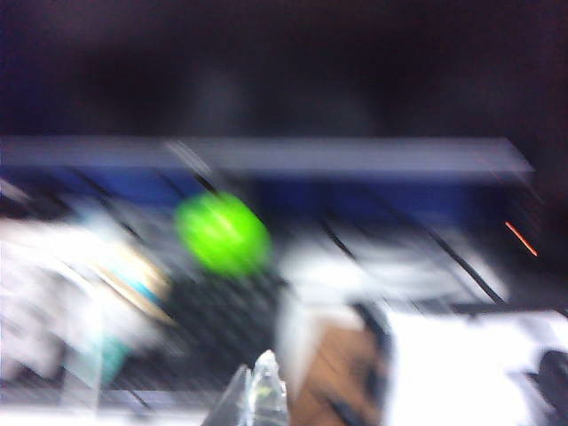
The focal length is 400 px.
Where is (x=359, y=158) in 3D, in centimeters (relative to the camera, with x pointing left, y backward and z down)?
(-6.5, -37.2, -4.9)

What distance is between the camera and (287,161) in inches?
15.21

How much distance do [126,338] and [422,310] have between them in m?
0.26

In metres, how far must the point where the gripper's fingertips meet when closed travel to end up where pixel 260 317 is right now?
0.23

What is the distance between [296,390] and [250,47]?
10.82 inches

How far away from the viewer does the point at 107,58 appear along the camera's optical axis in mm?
377

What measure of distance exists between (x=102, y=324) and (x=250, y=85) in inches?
9.03

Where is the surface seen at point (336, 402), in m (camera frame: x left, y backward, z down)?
(-0.030, -0.256, 0.120)

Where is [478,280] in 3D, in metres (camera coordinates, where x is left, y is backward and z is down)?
(-0.190, -0.406, 0.068)

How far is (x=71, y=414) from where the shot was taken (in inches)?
11.77

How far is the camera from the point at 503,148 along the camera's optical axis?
345mm

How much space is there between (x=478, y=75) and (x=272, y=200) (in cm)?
32.9

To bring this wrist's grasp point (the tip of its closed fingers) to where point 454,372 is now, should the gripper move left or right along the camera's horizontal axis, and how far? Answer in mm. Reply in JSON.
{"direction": "right", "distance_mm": 135}

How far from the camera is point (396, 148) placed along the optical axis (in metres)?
0.36

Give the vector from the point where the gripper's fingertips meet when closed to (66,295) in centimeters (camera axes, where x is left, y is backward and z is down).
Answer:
(14.8, -18.9, 2.2)

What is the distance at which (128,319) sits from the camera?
0.30 meters

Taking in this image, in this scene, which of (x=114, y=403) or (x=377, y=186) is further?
(x=377, y=186)

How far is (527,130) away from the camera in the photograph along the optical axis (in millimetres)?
336

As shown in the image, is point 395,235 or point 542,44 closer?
point 542,44

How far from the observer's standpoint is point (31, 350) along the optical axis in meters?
0.31

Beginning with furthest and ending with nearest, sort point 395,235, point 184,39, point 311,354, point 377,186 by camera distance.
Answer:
point 377,186
point 395,235
point 184,39
point 311,354

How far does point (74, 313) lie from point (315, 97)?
25.5 centimetres

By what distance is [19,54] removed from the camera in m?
0.39

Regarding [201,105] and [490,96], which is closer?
[490,96]

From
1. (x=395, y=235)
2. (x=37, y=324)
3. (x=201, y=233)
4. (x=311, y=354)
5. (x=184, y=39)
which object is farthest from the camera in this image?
(x=395, y=235)

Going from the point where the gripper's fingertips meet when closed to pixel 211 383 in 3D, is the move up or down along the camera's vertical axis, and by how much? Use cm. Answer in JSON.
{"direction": "down", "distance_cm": 8.4}

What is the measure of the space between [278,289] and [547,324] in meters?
0.23
